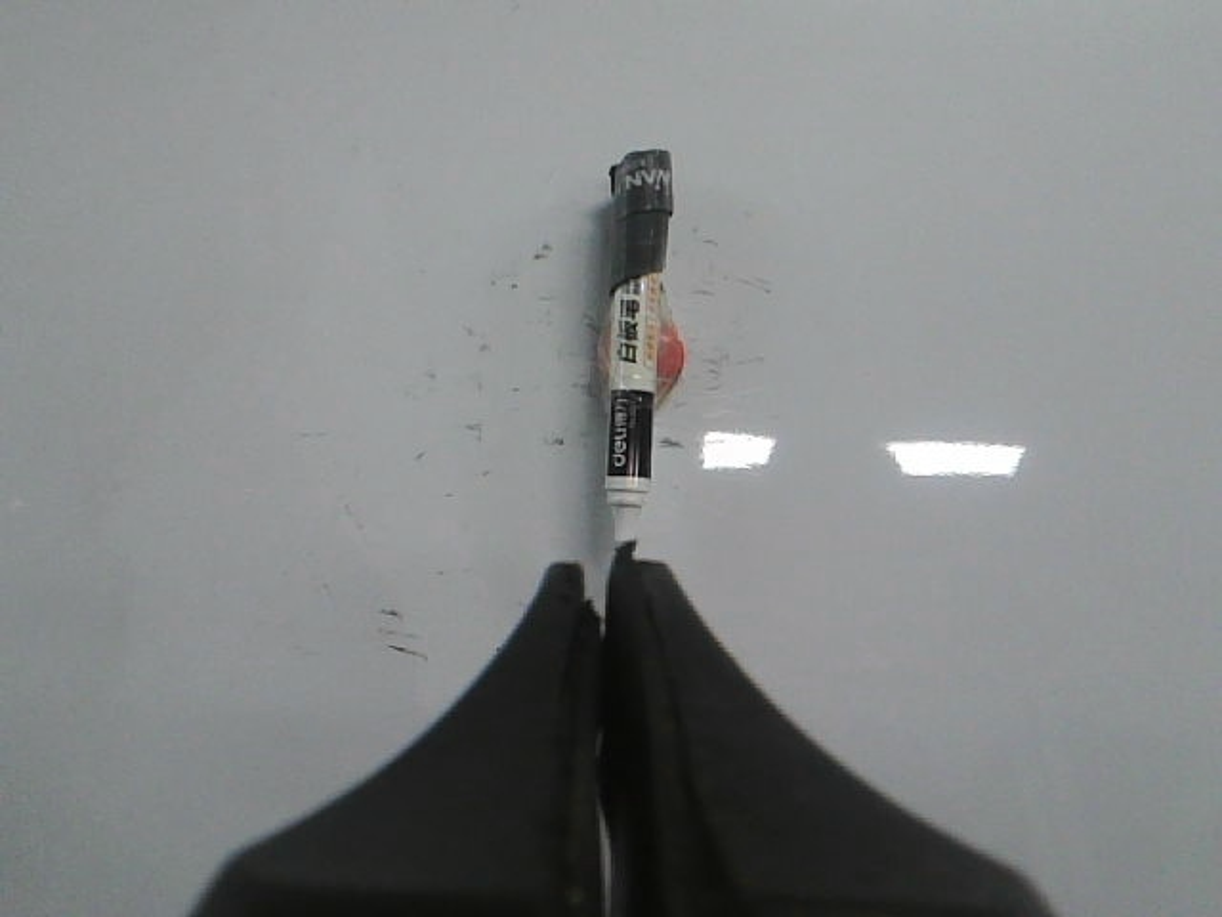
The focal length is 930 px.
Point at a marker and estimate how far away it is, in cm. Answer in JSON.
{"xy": [642, 195], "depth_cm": 30.2}
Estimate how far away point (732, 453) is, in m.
0.32
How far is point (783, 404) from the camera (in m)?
0.32
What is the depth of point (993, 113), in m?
0.33
